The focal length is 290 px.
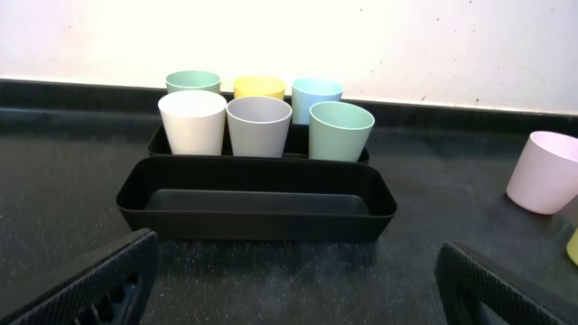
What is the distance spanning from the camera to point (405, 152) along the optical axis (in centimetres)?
49.3

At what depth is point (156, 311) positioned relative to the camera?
0.743 ft

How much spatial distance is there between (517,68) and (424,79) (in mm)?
180

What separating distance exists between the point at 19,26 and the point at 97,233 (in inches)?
15.73

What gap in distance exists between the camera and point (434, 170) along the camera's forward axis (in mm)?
451

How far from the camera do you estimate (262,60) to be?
0.514 m

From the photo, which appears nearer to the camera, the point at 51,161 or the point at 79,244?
the point at 79,244

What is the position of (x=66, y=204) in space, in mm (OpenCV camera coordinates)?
(-235, 45, 315)

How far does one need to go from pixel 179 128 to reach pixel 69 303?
0.899ft

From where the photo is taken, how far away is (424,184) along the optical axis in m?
0.412

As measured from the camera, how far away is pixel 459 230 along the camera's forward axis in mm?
336

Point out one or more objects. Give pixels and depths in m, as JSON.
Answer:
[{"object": "pink cup", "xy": [546, 171], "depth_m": 0.347}, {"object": "empty black tray", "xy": [257, 221], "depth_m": 0.273}]

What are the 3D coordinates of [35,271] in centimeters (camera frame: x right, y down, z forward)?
(-20.8, 9.1, 24.5)

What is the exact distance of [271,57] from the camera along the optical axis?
1.683 ft

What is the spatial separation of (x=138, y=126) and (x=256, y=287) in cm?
35.3

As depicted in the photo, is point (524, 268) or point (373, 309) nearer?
point (373, 309)

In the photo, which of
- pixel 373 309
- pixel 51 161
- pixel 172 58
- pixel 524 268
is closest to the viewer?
pixel 373 309

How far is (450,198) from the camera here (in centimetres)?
38.9
